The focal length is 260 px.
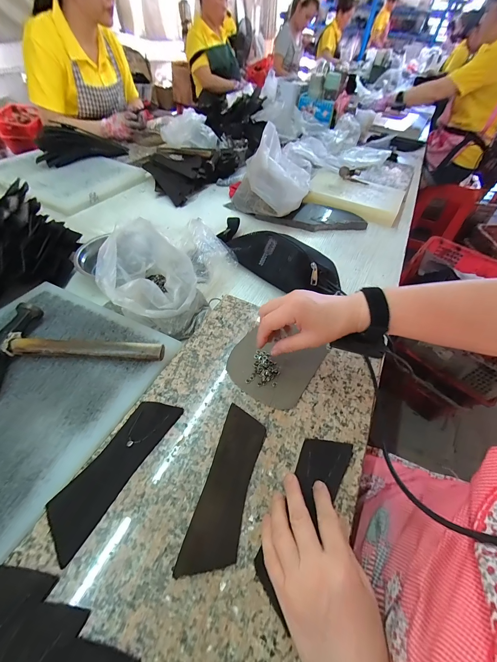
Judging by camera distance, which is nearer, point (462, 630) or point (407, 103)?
point (462, 630)

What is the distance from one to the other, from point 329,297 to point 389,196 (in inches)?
28.61

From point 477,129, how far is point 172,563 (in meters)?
2.389

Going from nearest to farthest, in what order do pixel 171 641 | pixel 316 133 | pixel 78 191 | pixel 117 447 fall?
pixel 171 641, pixel 117 447, pixel 78 191, pixel 316 133

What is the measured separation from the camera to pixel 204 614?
22.9 cm

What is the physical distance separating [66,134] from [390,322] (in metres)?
1.108

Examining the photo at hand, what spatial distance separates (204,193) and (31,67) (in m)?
0.789

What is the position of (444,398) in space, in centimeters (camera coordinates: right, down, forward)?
(77.8, 26.9, 103.4)

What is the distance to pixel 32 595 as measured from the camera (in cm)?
22.9

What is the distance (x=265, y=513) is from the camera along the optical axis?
0.276 metres

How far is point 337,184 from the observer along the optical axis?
86.3 cm

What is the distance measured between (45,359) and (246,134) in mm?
1020

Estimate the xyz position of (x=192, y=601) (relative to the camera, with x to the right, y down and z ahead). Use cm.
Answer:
(-5.0, 24.4, 23.4)

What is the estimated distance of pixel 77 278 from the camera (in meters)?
0.539

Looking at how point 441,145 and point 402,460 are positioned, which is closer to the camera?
point 402,460

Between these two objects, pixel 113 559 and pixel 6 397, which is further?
pixel 6 397

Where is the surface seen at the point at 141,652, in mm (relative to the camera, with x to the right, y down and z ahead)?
(-88, 264, 214)

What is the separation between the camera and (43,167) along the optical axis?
803 millimetres

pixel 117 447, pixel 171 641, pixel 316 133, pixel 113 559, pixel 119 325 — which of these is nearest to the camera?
pixel 171 641

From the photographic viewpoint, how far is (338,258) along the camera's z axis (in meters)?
0.653

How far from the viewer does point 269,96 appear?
1.158 meters

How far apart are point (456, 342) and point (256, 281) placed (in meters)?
0.374

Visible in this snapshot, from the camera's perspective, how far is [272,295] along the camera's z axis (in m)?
0.550
